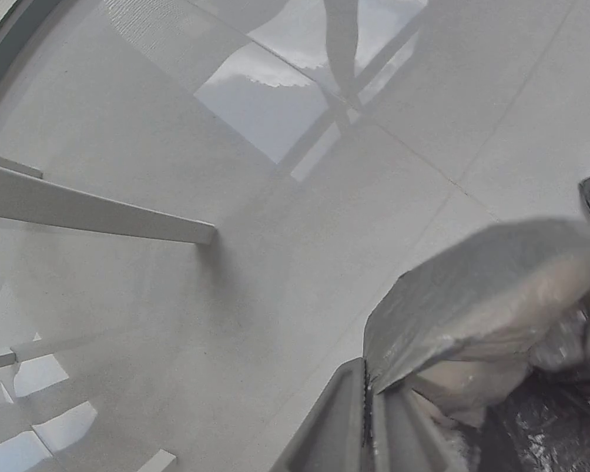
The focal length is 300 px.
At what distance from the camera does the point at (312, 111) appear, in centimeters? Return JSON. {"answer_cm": 37.7}
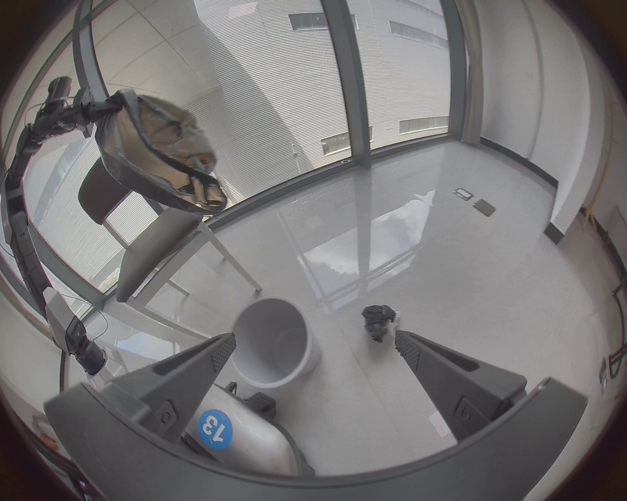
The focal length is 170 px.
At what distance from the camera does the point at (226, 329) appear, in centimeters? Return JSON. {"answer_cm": 66.3}
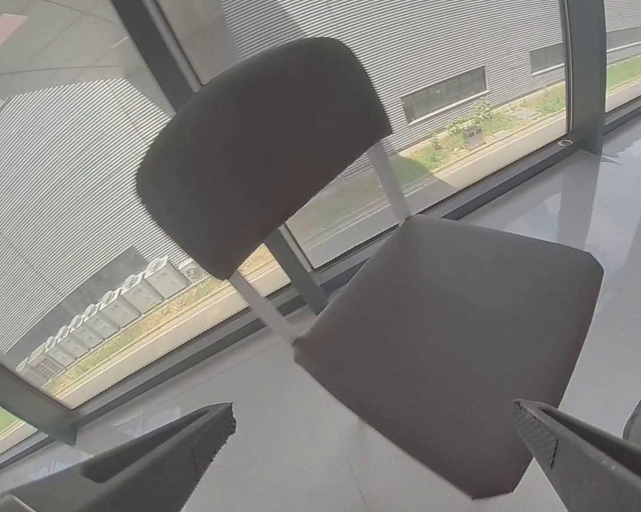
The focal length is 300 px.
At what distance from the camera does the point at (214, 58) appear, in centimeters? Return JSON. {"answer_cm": 69.3}
